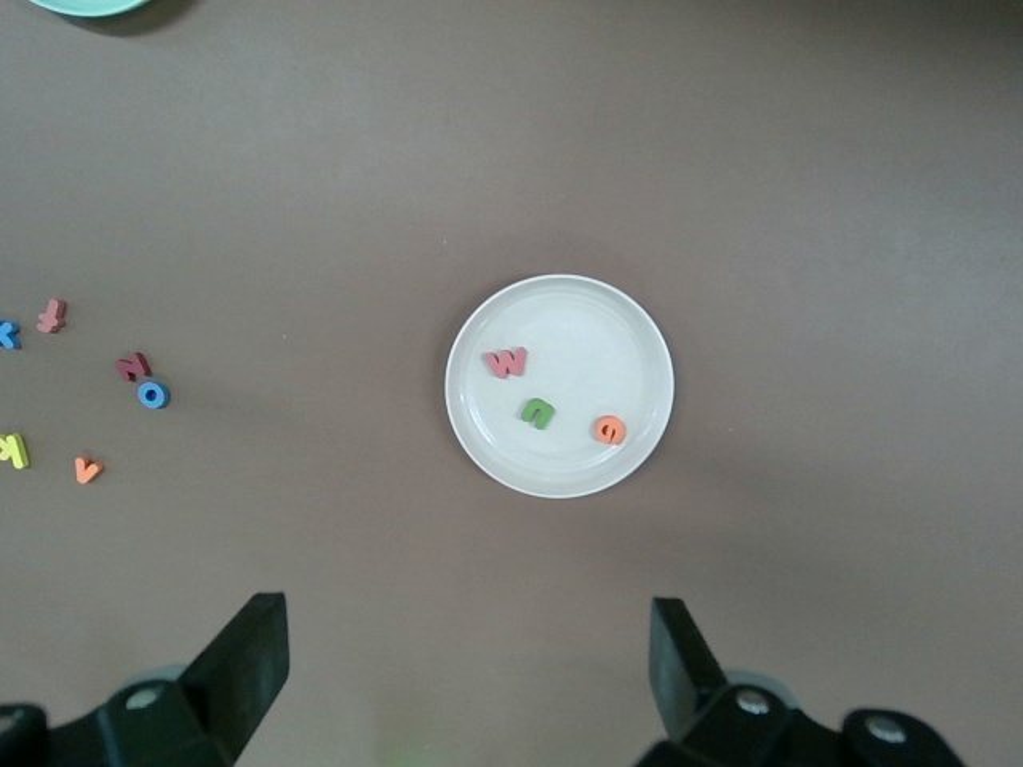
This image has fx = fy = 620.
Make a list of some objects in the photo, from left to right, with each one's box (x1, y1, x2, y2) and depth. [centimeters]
1. blue letter: [137, 380, 171, 409], 58.0 cm
2. white plate: [444, 275, 675, 499], 54.7 cm
3. pink letter: [483, 347, 527, 379], 54.9 cm
4. orange letter: [595, 415, 627, 444], 55.8 cm

